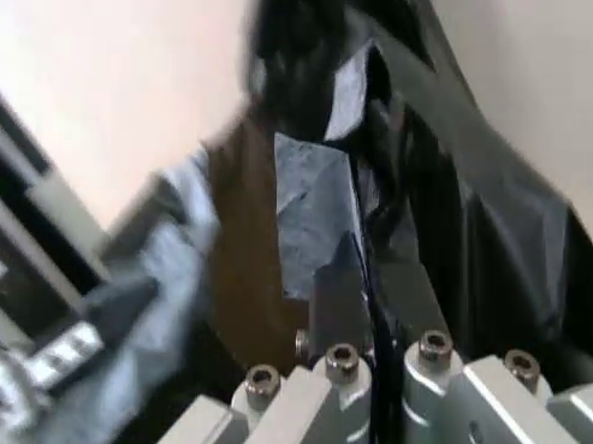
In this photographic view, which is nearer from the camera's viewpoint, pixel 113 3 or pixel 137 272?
pixel 137 272

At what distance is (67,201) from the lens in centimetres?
105.6

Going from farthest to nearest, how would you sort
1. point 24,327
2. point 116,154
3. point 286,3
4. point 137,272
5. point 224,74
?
point 24,327 > point 116,154 > point 224,74 > point 286,3 > point 137,272

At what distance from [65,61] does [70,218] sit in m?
0.589

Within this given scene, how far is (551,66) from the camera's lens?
14.95 inches

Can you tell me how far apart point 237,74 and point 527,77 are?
0.333 m

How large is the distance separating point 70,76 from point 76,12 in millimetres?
88

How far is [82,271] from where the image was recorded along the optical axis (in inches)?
48.46

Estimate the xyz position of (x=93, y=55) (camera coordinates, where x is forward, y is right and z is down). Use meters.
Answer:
(0.571, -0.284, -0.174)

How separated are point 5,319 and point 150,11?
0.825m

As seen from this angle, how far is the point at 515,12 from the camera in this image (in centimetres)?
37.0

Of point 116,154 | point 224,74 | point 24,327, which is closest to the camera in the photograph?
point 224,74

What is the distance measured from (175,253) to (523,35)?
362mm

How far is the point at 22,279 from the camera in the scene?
104.4 centimetres

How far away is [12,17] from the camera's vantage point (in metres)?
0.586

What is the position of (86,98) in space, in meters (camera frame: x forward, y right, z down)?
(0.617, -0.319, -0.140)

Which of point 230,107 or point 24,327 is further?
point 24,327

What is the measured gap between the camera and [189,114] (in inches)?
22.25

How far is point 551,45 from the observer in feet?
1.217

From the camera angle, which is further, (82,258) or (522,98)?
(82,258)

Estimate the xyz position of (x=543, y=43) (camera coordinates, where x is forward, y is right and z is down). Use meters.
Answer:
(0.373, 0.241, -0.130)

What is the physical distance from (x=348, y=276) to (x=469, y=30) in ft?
1.166

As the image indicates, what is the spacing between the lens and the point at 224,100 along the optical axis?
0.533 meters
